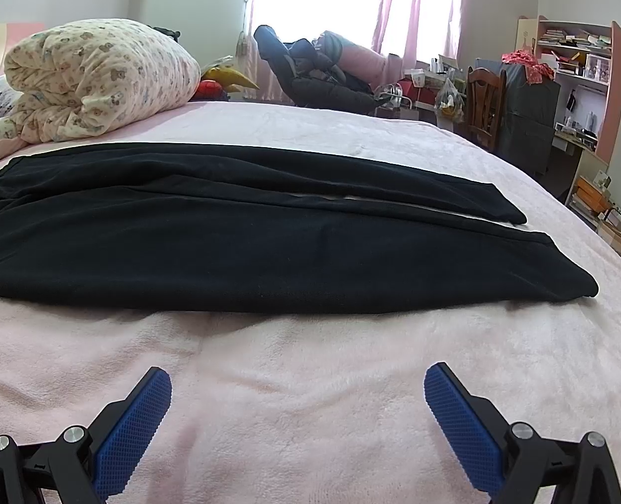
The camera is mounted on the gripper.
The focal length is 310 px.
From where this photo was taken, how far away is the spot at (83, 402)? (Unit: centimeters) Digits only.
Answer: 10.5
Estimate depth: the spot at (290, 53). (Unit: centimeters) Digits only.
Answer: 142.5
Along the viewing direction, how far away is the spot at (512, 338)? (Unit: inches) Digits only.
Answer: 7.1
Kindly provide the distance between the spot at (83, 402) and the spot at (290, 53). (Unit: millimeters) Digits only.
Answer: 1756
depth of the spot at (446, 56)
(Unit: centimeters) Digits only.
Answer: 205.6
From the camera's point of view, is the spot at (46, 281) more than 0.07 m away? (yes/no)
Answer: Yes.
